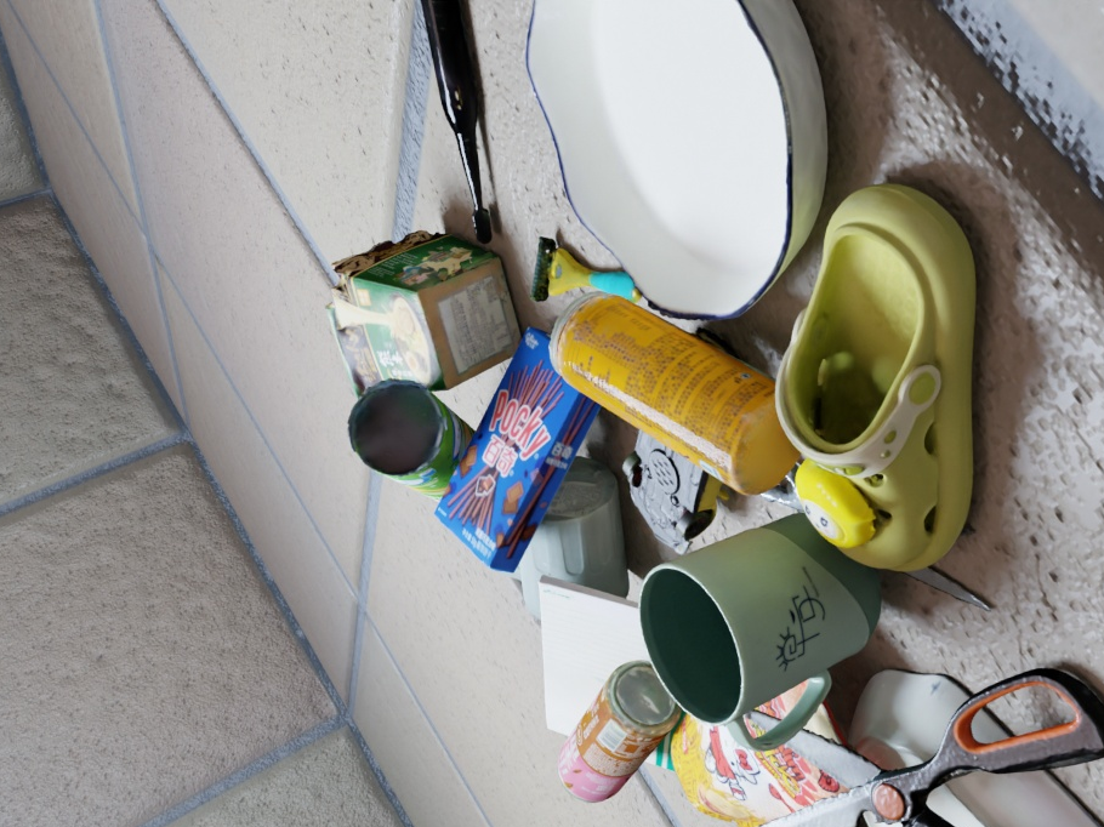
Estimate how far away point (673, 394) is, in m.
0.555
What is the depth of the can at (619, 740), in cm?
83.1
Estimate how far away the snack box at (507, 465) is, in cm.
78.1
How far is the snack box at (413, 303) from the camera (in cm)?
85.0
